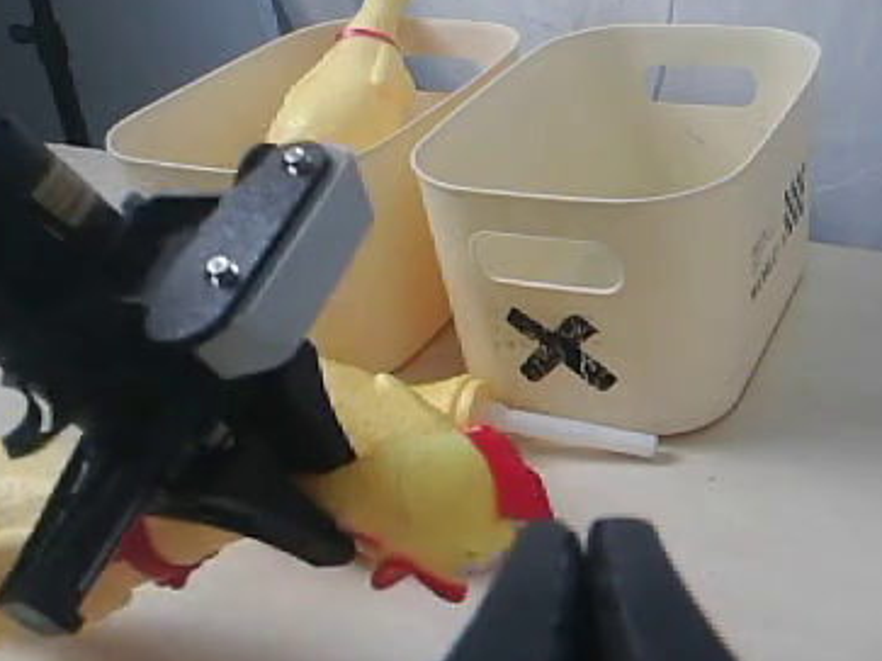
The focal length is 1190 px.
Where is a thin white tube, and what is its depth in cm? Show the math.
Location: (577, 438)
Opposite edges: (492, 419), (657, 450)
Size in the image = √((657 - 492)² + (450 - 419)²) = 168 px
Real size ≈ 9.0 cm
Distance from the camera = focal length · real size / size in the image = 1190 · 9.0 / 168 = 63.8 cm
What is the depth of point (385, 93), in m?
0.67
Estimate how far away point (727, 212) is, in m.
0.56
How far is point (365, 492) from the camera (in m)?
0.40
